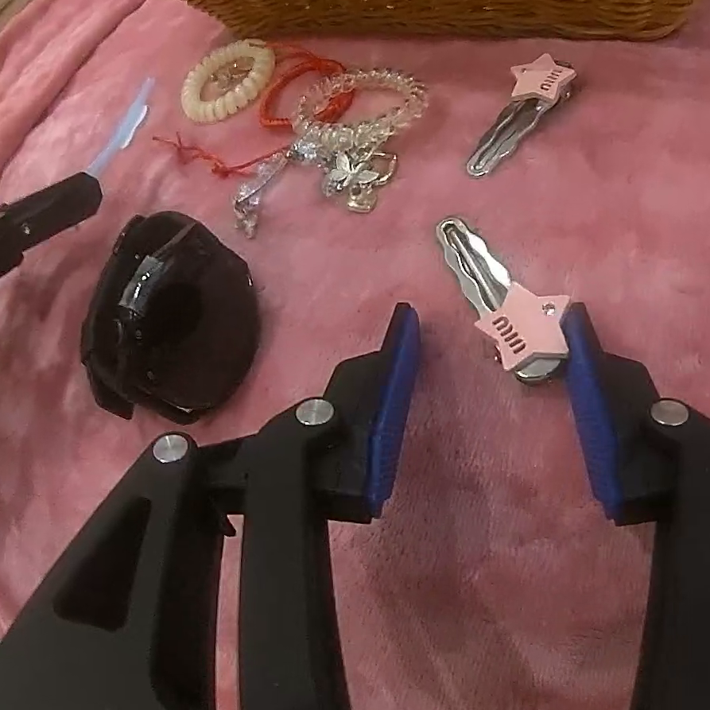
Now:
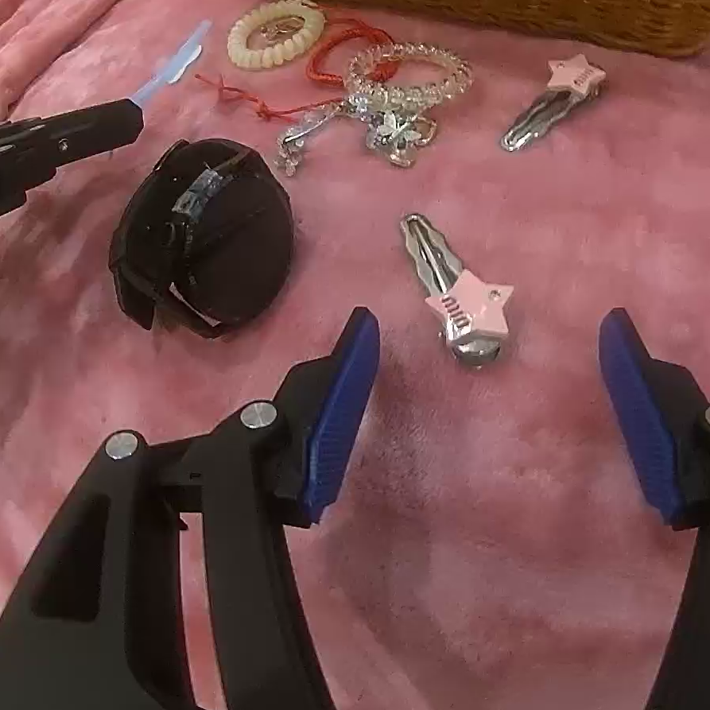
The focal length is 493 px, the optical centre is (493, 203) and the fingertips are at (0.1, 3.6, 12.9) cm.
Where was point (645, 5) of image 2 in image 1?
out of view
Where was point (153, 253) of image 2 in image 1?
[116, 344]
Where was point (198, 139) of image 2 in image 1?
[152, 212]
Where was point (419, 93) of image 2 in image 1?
[369, 127]
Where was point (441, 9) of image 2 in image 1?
[394, 26]
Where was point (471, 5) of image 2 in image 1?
[425, 17]
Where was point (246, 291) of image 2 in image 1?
[216, 371]
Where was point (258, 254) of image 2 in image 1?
[222, 330]
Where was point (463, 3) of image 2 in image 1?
[415, 16]
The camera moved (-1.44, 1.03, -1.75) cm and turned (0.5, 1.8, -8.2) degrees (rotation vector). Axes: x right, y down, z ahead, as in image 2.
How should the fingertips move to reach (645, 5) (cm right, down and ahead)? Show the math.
Same point in image 1: out of view, so can't triangulate
Depth ≈ 17.7 cm
Right of the camera ≈ 6.1 cm
Down from the camera ≈ -7.8 cm
From the fingertips = (right, down, depth) − fingertips = (6.1, -7.8, 17.7) − (0.1, 3.6, 12.9) = (6.0, -11.4, 4.8) cm
If I closed now, would that point be between the fingertips? no
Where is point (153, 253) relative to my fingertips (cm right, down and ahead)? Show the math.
Same point in image 1: (116, 344)
Lens distortion: too large to triangulate
Depth ≈ 11.6 cm
Right of the camera ≈ -9.7 cm
Down from the camera ≈ 1.4 cm
From the fingertips = (right, down, depth) − fingertips = (-9.7, 1.4, 11.6) − (0.1, 3.6, 12.9) = (-9.8, -2.2, -1.3) cm
If I closed now, would that point be between the fingertips? no
